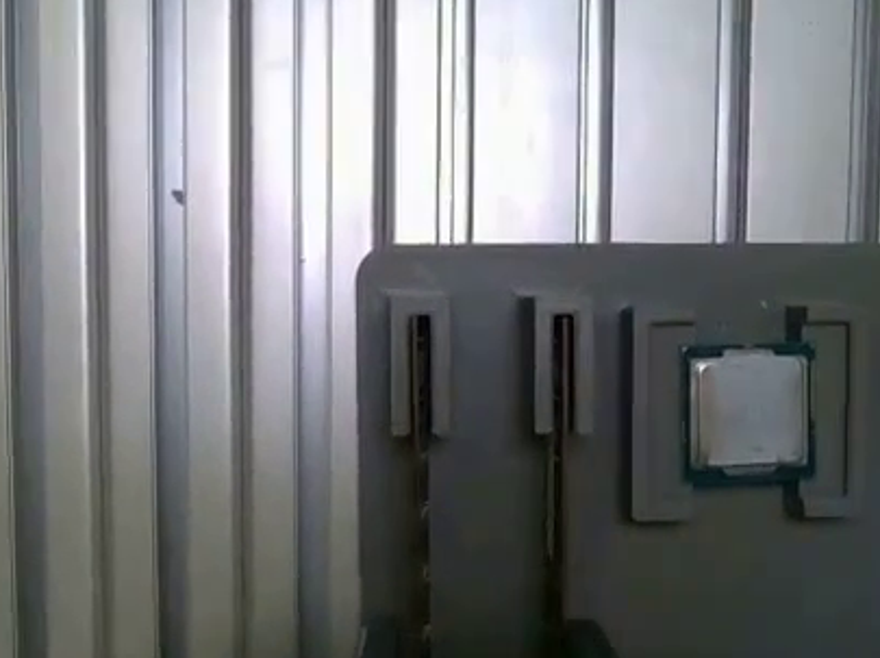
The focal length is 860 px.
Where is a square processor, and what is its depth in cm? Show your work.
Pixel: (750, 422)
Endpoints: (747, 347), (750, 483)
Size in the image = sqrt((750 - 747)^2 + (483 - 347)^2) = 136 px
Actual size ≈ 3.7 cm
Distance = focal length * actual size / size in the image = 860 * 3.7 / 136 = 23.4 cm
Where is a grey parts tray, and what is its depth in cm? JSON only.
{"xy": [770, 602], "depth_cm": 24.2}
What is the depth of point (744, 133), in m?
0.241
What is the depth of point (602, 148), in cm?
24.0
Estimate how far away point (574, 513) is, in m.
0.238
